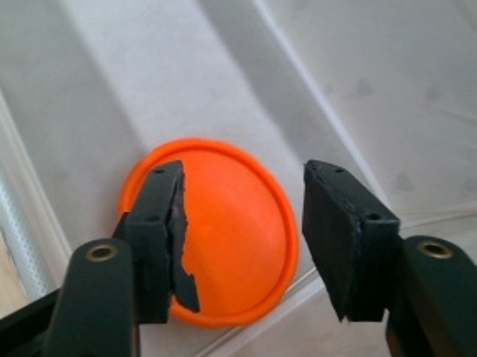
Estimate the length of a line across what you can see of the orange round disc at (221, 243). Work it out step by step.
Physical size ≈ 14.8 cm
Edges: (169, 143), (261, 317)
Size in the image = √((261 − 169)² + (317 − 143)²) = 197 px
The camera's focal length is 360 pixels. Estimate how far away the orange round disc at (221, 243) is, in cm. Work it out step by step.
Distance = focal length × physical size / size in the image = 360 × 14.8 / 197 = 27.0 cm
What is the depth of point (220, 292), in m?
0.266
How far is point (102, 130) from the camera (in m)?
0.302
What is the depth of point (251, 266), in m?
0.279
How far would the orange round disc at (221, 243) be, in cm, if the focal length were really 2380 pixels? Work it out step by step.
Distance = focal length × physical size / size in the image = 2380 × 14.8 / 197 = 178.8 cm
